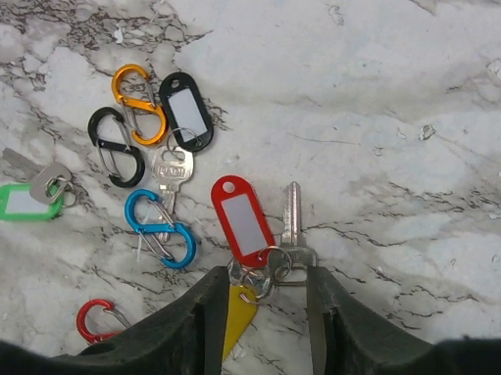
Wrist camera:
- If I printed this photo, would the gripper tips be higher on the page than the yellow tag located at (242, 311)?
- Yes.
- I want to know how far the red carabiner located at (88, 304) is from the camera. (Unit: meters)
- Around 0.207 m.
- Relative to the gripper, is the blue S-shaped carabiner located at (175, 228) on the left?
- yes
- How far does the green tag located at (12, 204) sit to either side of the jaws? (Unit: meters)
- 0.154 m to the left or so.
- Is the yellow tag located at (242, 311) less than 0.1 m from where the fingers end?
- yes
